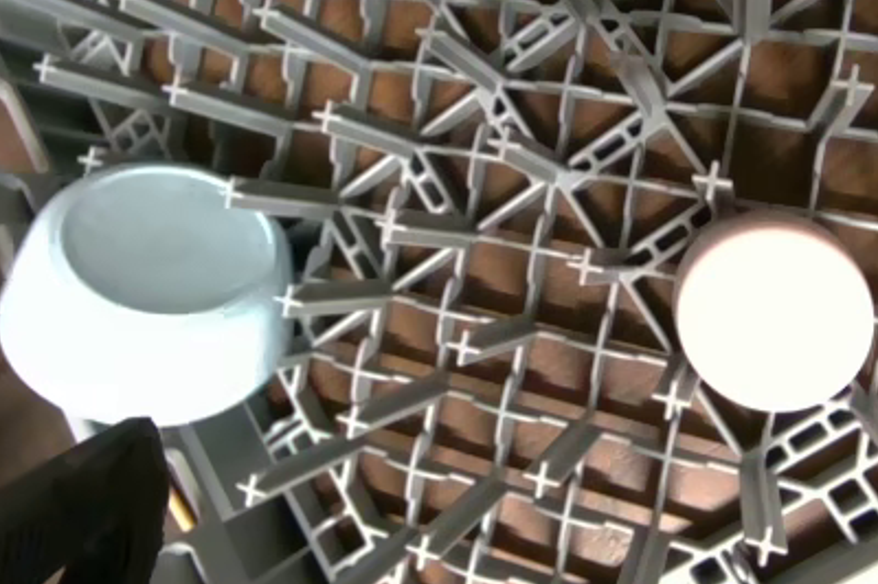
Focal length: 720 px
Query: Exceeds 0.035 meters in width: the small pink-inside bowl at <775, 310>?
Result: Yes
